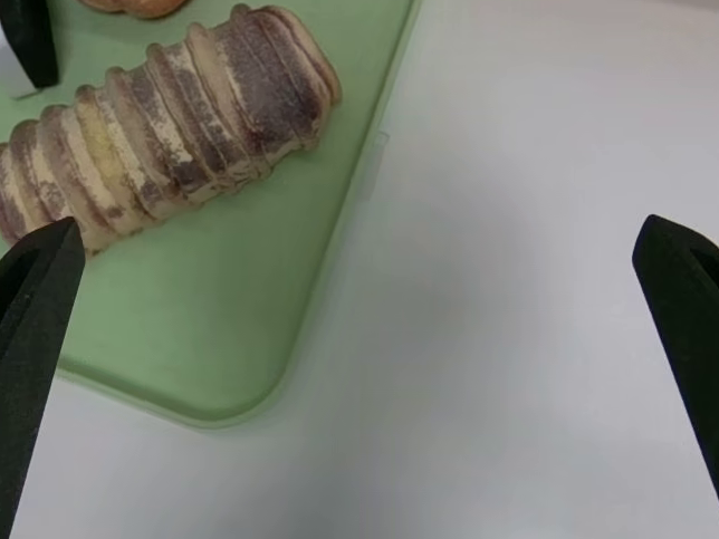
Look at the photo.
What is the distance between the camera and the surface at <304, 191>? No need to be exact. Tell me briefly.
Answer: The depth of the surface at <304, 191> is 31 centimeters.
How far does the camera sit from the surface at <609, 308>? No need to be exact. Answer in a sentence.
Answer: Measured from the camera, the surface at <609, 308> is 28 centimeters away.
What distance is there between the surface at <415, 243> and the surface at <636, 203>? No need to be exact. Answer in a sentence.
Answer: The segment joining the surface at <415, 243> and the surface at <636, 203> has a length of 9 centimeters.
